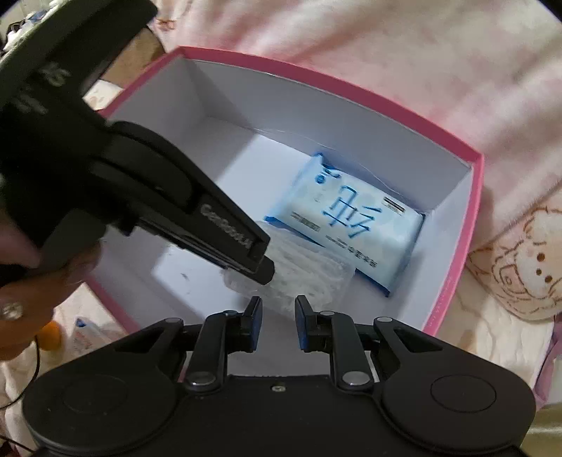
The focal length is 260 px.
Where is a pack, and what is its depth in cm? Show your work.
Location: (347, 218)
Opposite edges: (294, 181), (409, 257)
Size in pixels = √((409 − 294)² + (257 − 181)²) = 138 px
Actual size ≈ 11.2 cm
Depth = focal length × actual size / size in pixels = 260 × 11.2 / 138 = 21.1 cm
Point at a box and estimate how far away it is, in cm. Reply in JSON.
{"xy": [471, 218], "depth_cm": 11.8}
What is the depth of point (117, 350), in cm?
6.5
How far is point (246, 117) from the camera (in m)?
0.24
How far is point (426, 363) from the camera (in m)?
0.06
